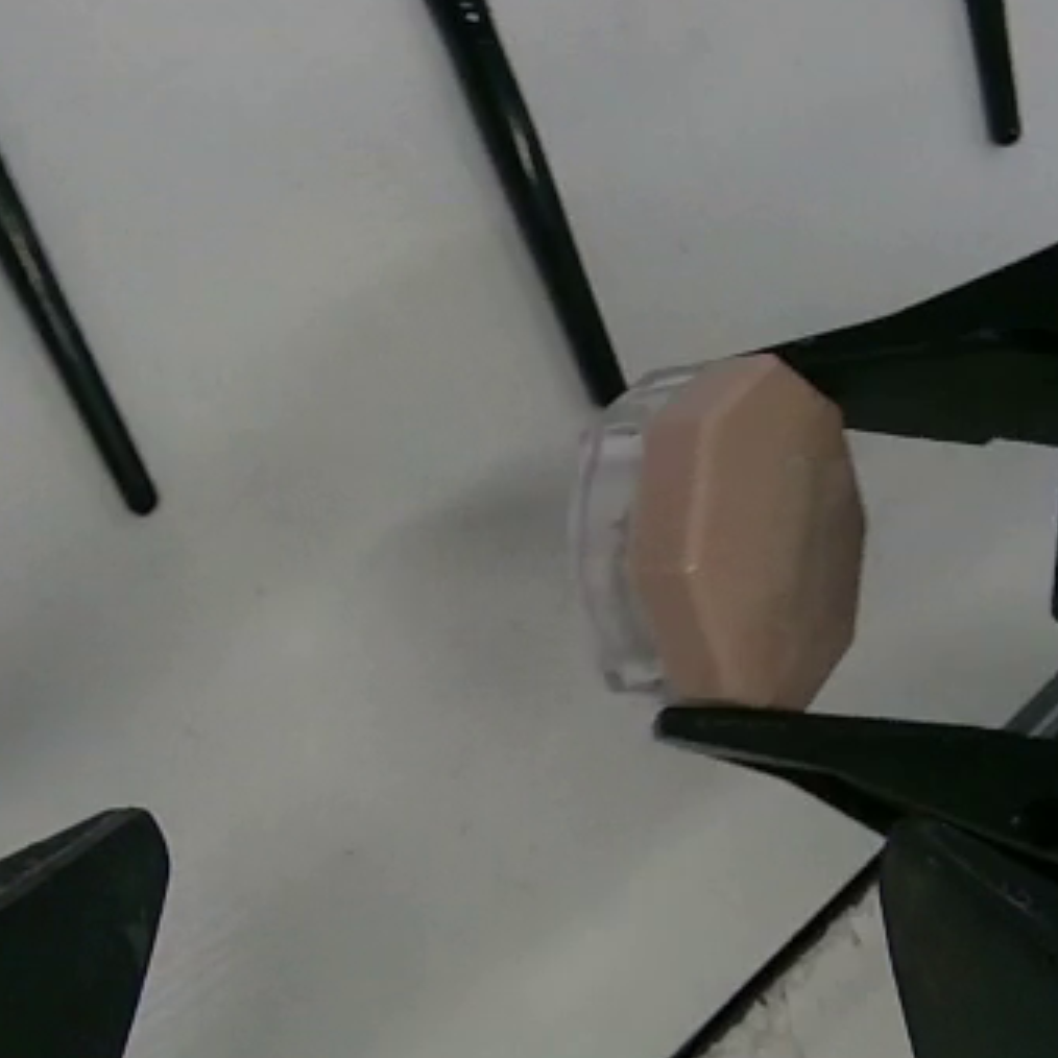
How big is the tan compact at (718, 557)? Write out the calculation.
True size ≈ 5.9 cm
Edge pixels: (718, 364), (718, 699)
Size in pixels = 699 − 364 = 335 px
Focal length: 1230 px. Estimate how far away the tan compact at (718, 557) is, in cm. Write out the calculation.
Depth = focal length × true size / size in pixels = 1230 × 5.9 / 335 = 21.7 cm
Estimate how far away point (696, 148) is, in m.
0.39
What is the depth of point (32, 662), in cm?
27.8
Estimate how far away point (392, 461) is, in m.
0.33
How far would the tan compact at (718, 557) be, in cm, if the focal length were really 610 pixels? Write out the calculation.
Depth = focal length × true size / size in pixels = 610 × 5.9 / 335 = 10.7 cm
